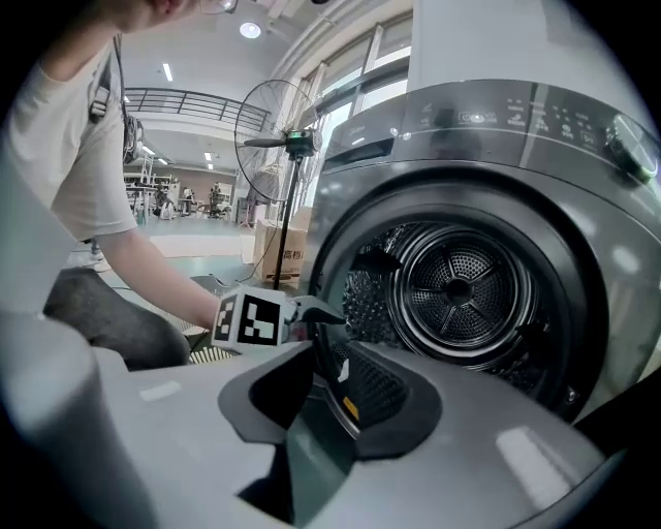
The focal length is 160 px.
nearest to cam (the spot at pixel (241, 234)|the spot at pixel (339, 161)): the spot at pixel (339, 161)
nearest to cam (the spot at pixel (239, 210)|the spot at pixel (226, 279)): the spot at pixel (226, 279)
nearest to cam (the spot at pixel (413, 166)|the spot at pixel (317, 234)): the spot at pixel (413, 166)
depth reading for the spot at pixel (268, 340): 158 millimetres
measured distance the spot at pixel (413, 166) to the spot at pixel (241, 234): 3171 millimetres
